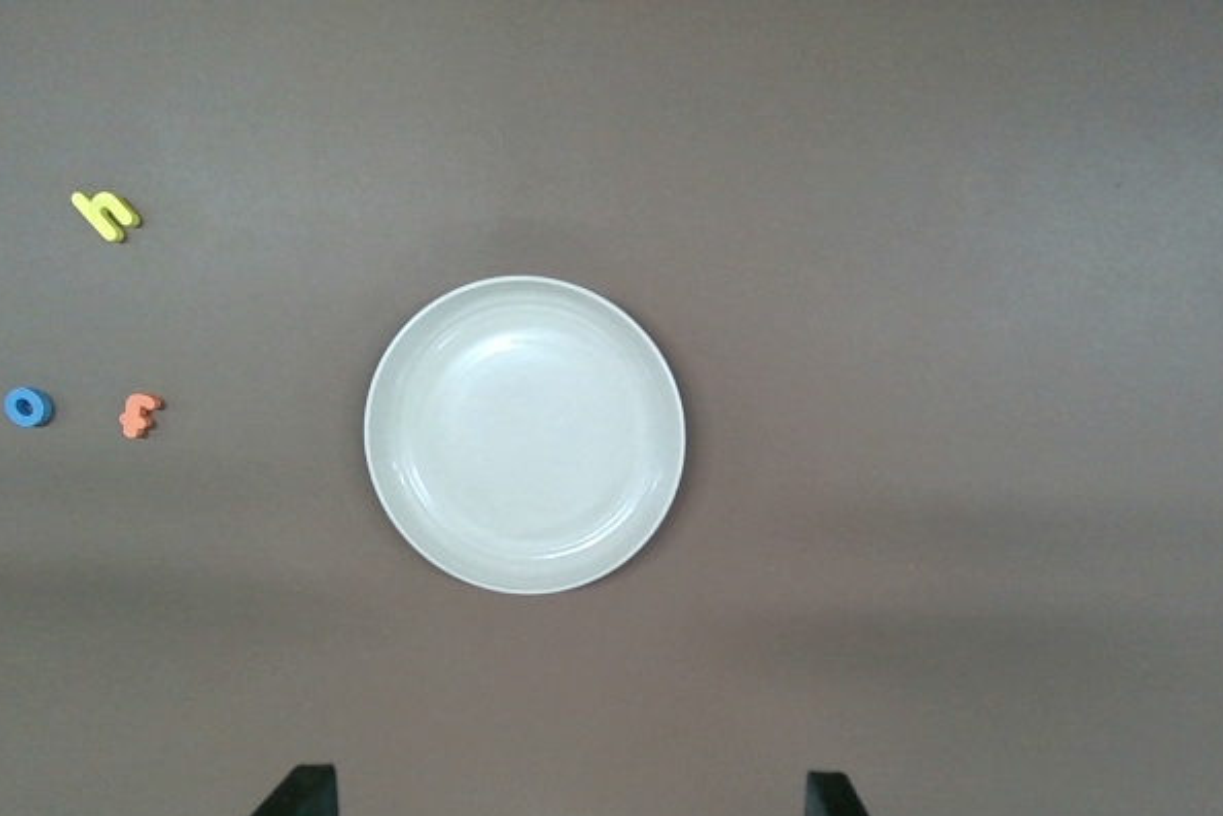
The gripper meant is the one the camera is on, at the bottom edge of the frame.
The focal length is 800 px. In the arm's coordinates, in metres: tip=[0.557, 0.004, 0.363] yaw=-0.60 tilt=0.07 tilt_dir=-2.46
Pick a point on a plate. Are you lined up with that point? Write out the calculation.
Plate: at (528, 417)
Going straight down, the gripper lands at: (620, 487)
Offset right in the image ~ -0.059 m
Offset up in the image ~ 0.045 m
Image right, in the arm's axes = (cos(yaw), sin(yaw)) = (cos(-0.60), sin(-0.60)) = (0.825, -0.565)
Image up, in the arm's axes = (-sin(yaw), cos(yaw)) = (0.565, 0.825)
Move = offset right * image right + offset up * image up = -0.059 * (0.825, -0.565) + 0.045 * (0.565, 0.825) = (-0.023, 0.070) m
Goal = tip + move = (0.557, 0.004) + (-0.023, 0.070) = (0.534, 0.074) m
Length of the move = sqrt((-0.023)**2 + 0.070**2) = 0.074 m
Lined up (within 0.02 m)? 0.074 >= 0.02, so no
